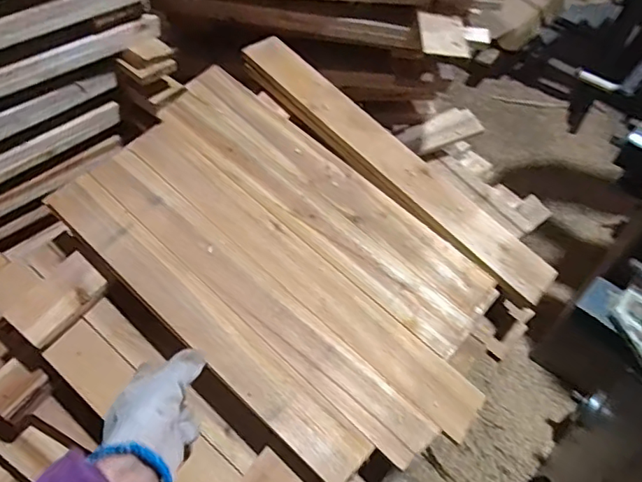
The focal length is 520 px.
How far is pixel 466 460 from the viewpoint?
1.22m

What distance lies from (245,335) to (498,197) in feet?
2.20

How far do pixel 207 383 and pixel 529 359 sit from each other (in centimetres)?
101.7

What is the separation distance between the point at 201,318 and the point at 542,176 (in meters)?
1.55

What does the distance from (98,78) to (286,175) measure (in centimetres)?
33.4

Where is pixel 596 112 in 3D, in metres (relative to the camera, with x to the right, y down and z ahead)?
(0.982, -0.458, 1.887)

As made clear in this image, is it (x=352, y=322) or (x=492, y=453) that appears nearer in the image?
(x=352, y=322)

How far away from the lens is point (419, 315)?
595 millimetres

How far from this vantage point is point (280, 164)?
67.8 centimetres

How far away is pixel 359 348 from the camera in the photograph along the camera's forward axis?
22.62 inches

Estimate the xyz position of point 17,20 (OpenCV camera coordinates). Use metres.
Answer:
(-0.370, -0.268, 0.638)

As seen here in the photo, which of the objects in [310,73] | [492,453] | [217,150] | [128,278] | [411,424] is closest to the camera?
[411,424]

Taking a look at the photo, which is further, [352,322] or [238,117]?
[238,117]

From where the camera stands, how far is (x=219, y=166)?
67.8 centimetres

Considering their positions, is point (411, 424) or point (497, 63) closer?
point (411, 424)

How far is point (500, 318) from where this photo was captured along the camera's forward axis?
665 millimetres

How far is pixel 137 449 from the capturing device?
0.39 metres

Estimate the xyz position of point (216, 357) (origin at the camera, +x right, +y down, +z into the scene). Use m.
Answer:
(-0.111, 0.124, 0.548)

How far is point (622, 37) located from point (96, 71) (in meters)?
1.59

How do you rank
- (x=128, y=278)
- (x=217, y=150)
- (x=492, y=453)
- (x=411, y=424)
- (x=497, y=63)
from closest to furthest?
(x=411, y=424), (x=128, y=278), (x=217, y=150), (x=492, y=453), (x=497, y=63)

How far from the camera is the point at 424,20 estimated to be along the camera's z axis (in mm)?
735

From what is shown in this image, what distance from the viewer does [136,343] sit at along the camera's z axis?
66.5 centimetres

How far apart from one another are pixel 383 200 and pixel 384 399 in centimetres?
24.4
